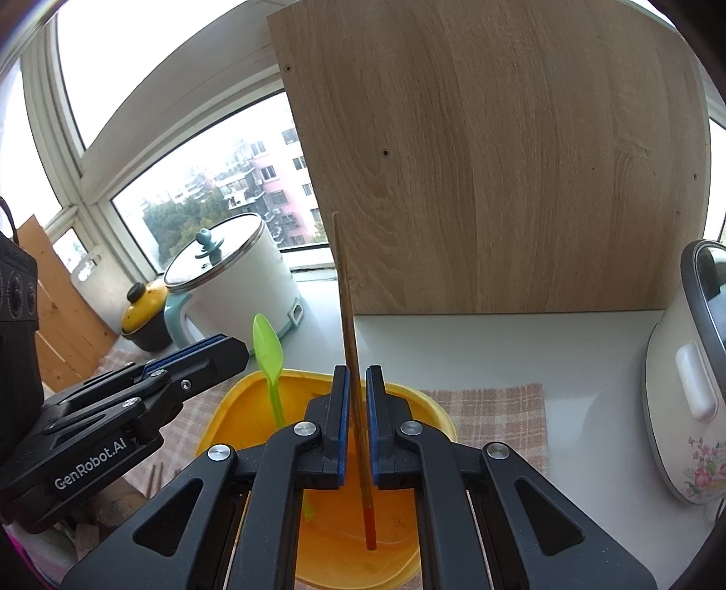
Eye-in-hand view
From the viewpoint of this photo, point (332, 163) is 10.6 inches away.
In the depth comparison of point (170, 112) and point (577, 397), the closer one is point (577, 397).
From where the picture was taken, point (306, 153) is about 10.5 inches away.
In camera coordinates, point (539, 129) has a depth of 7.2 inches.
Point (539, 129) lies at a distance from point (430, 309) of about 9.9 inches.
